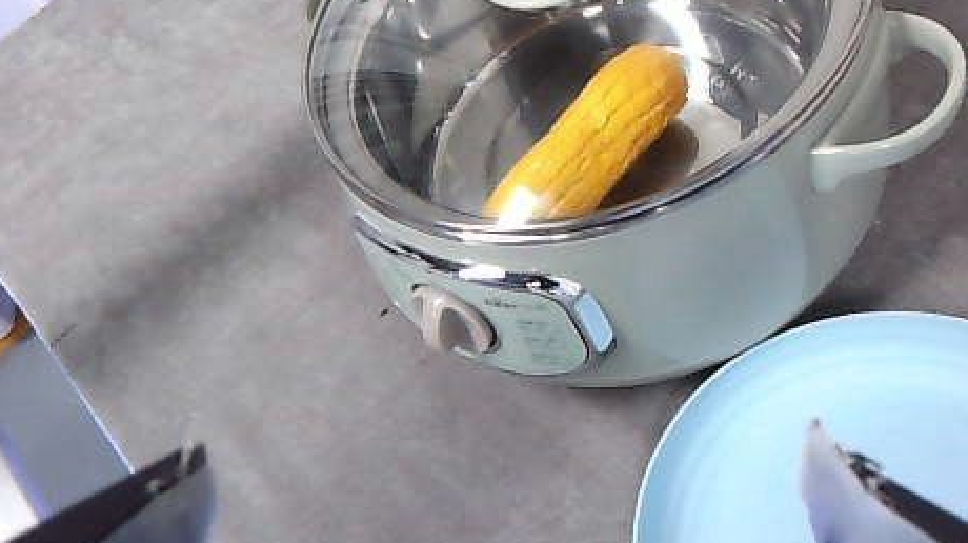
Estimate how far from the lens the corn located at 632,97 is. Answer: 16.4 inches.
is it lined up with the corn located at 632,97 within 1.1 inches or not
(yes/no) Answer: No.
